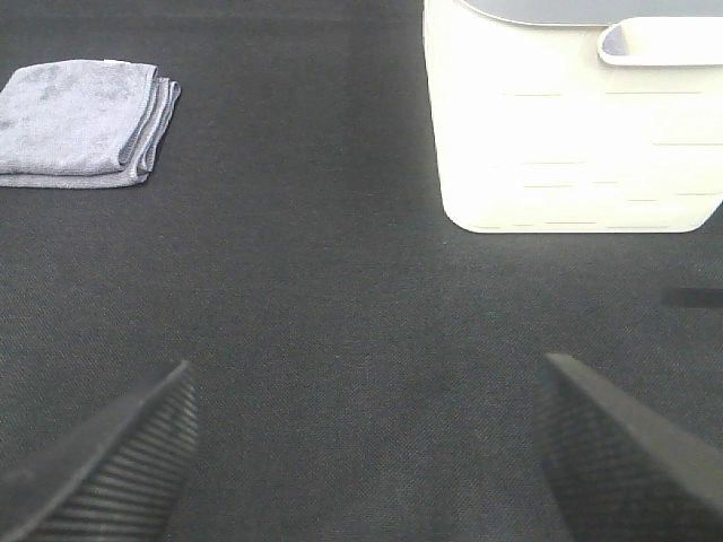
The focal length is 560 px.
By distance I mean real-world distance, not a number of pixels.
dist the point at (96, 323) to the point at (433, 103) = 14 inches.
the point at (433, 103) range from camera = 21 inches.
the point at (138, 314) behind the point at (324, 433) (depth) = 2 inches.
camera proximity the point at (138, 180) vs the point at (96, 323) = The point at (96, 323).
